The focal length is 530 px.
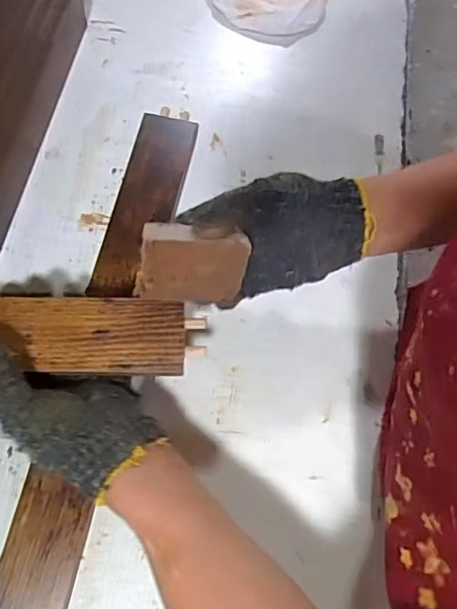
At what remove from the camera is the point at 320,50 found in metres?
0.557

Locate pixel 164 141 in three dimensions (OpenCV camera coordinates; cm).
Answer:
(-6.1, -15.4, 49.1)

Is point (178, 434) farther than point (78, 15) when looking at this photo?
No

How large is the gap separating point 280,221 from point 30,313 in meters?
0.188

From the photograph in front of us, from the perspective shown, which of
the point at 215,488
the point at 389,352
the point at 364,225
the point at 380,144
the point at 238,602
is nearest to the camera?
the point at 238,602

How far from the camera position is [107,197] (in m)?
0.487

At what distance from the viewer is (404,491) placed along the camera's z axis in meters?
0.299

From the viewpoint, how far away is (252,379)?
446mm

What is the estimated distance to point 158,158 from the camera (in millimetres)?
485

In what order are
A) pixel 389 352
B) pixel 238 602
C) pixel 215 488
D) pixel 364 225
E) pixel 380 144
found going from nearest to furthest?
pixel 238 602
pixel 364 225
pixel 215 488
pixel 389 352
pixel 380 144

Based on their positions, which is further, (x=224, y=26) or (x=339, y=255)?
(x=224, y=26)

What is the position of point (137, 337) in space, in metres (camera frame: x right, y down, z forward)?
(-0.065, 0.022, 0.375)

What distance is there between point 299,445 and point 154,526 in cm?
15.5

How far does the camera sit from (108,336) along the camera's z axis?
1.226 feet

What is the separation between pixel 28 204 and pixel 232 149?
20.1 centimetres

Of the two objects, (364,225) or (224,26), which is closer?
(364,225)

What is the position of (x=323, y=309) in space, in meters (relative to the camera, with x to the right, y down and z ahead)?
(0.081, 0.003, 0.469)

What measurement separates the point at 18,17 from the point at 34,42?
0.107 feet

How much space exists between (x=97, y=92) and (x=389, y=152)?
0.974ft

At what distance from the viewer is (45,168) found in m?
0.494

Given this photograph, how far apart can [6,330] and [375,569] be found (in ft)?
1.042

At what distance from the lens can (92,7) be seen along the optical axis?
1.819 feet

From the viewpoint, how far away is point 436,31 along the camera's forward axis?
1668 mm
